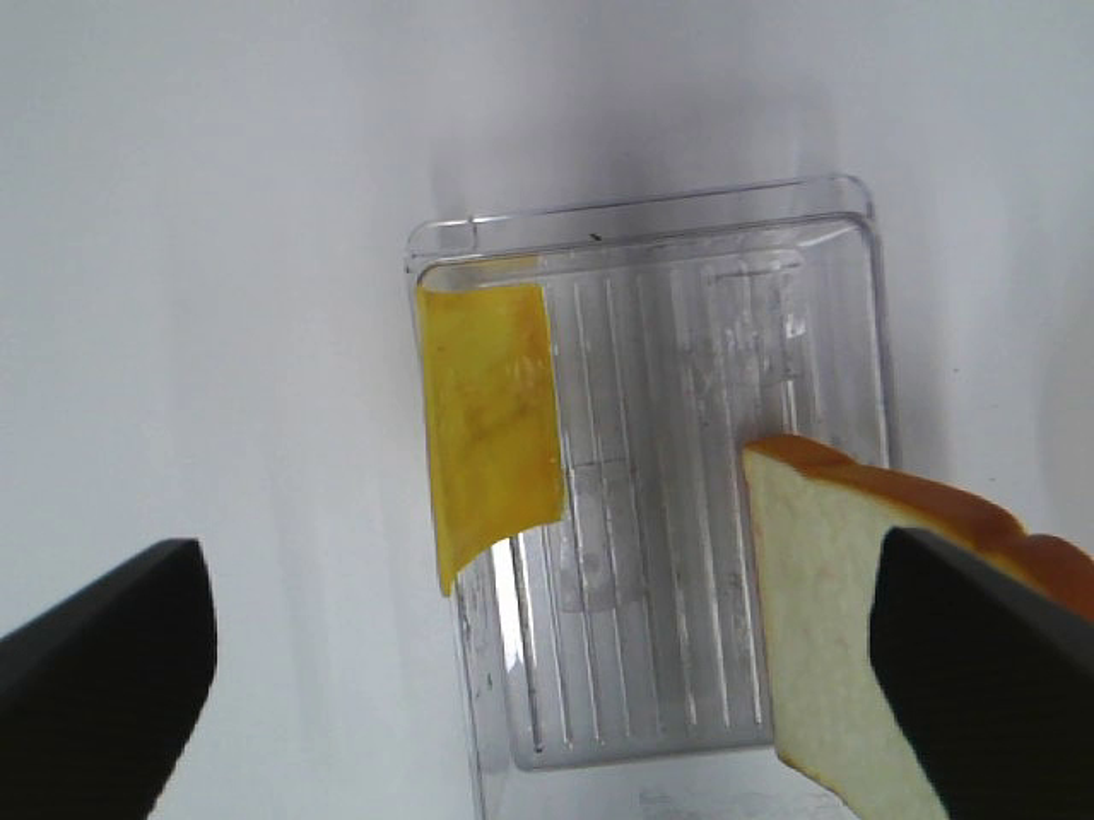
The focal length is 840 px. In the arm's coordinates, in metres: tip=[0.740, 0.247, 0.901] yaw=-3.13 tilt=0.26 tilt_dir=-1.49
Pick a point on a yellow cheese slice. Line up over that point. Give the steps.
Yellow cheese slice: pixel (491, 417)
Going straight down, the gripper lands at: (542, 416)
Error right in the image ≈ -0.016 m
Error up in the image ≈ 0.001 m
Image right, in the arm's axes = (cos(yaw), sin(yaw)) = (cos(-3.13), sin(-3.13)) = (-1.000, -0.012)
Image up, in the arm's axes = (-sin(yaw), cos(yaw)) = (0.012, -1.000)
Move = error right * image right + error up * image up = -0.016 * (-1.000, -0.012) + 0.001 * (0.012, -1.000) = (0.016, -0.001) m
New position = tip + move = (0.740, 0.247) + (0.016, -0.001) = (0.756, 0.246) m
Distance to move = sqrt(0.016^2 + (-0.001)^2) = 0.016 m
Lined up to begin with (within 0.02 m)? 0.016 < 0.02, so yes
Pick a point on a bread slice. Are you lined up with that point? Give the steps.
Bread slice: pixel (826, 508)
Going straight down, the gripper lands at: (542, 416)
Error right in the image ≈ 0.080 m
Error up in the image ≈ -0.017 m
Image right, in the arm's axes = (cos(yaw), sin(yaw)) = (cos(-3.13), sin(-3.13)) = (-1.000, -0.012)
Image up, in the arm's axes = (-sin(yaw), cos(yaw)) = (0.012, -1.000)
Move = error right * image right + error up * image up = 0.080 * (-1.000, -0.012) + (-0.017) * (0.012, -1.000) = (-0.080, 0.016) m
New position = tip + move = (0.740, 0.247) + (-0.080, 0.016) = (0.660, 0.263) m
Distance to move = sqrt((-0.080)^2 + 0.016^2) = 0.082 m
Lined up (within 0.02 m)? 0.082 >= 0.02, so no
